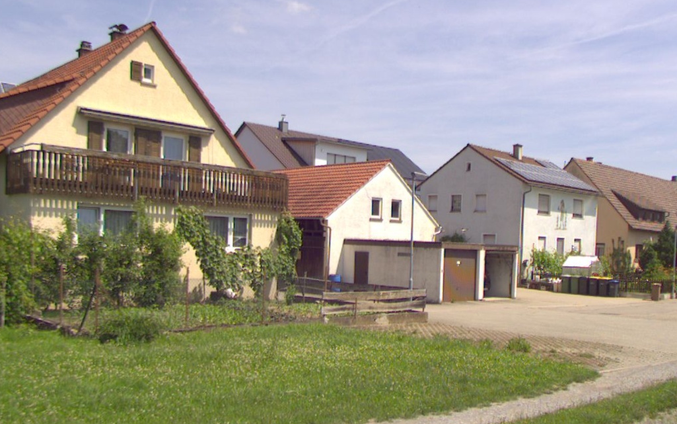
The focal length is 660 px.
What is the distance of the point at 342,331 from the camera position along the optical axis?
14014 mm

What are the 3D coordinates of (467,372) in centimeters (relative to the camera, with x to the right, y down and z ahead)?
(193, 231, 963)

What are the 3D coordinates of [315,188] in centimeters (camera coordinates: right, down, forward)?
(-122, -118, 3477)

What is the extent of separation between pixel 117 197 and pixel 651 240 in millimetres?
46100

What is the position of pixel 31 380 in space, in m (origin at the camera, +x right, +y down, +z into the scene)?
(-3.85, 2.03, 8.12)

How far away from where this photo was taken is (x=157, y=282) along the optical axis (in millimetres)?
19081

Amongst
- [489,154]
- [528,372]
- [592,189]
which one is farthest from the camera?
[592,189]

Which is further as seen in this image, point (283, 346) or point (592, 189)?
point (592, 189)

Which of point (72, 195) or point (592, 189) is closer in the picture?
point (72, 195)

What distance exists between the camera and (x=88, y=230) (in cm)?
1798

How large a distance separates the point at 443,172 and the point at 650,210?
21.3 meters

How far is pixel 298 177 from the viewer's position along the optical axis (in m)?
37.5

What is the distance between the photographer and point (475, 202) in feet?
149

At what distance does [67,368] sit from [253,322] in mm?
6061

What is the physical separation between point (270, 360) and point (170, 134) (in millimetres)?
15437

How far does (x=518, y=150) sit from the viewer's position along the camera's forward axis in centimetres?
4839

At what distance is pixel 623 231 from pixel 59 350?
5190 cm

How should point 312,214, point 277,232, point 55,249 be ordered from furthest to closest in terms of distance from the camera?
point 312,214 > point 277,232 > point 55,249

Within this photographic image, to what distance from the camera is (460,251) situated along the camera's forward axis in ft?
93.5

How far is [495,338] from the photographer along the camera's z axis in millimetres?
14640

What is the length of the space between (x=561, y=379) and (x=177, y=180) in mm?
14694

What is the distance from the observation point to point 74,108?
21.4 metres

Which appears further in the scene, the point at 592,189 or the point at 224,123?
the point at 592,189
